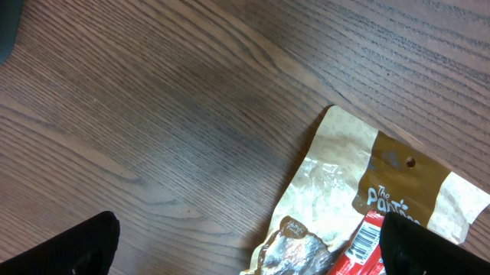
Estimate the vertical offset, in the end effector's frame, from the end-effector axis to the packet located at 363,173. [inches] Down: 1.3 in.
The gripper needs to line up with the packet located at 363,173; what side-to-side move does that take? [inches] Right: 3.5 in.
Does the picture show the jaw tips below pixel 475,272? No.
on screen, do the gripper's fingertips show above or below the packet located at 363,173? Below.
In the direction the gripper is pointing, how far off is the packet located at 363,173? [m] 0.086 m.
